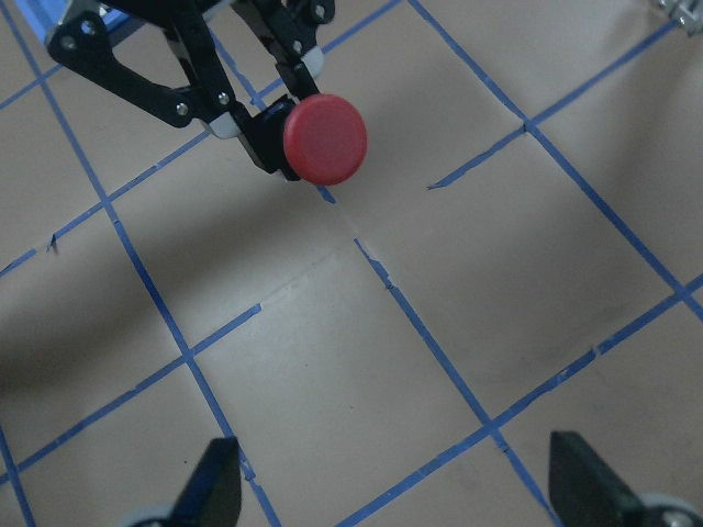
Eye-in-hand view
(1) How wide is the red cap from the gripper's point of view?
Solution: 3.8 cm
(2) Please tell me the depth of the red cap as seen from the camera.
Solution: 23.0 cm
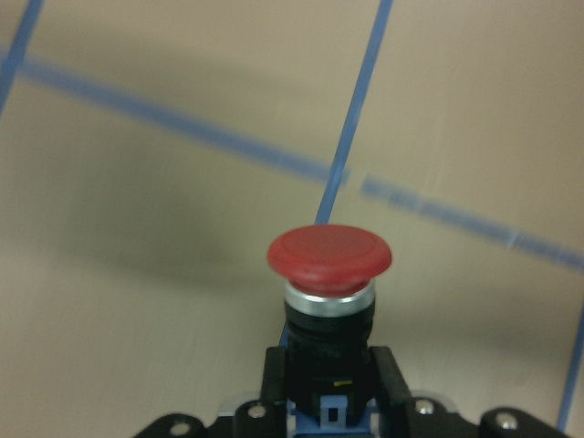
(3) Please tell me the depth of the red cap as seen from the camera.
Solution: 12.5 cm
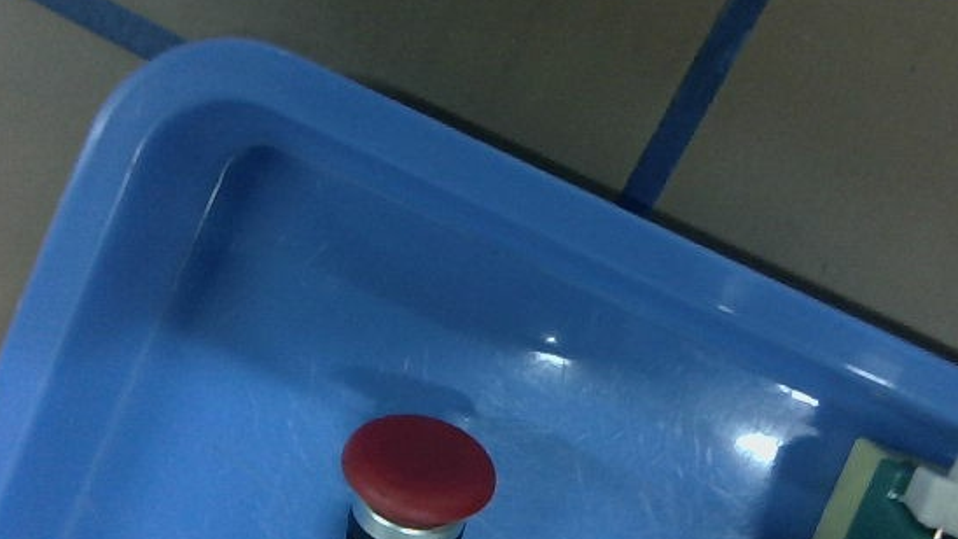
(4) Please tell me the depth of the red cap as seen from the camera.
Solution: 19.1 cm
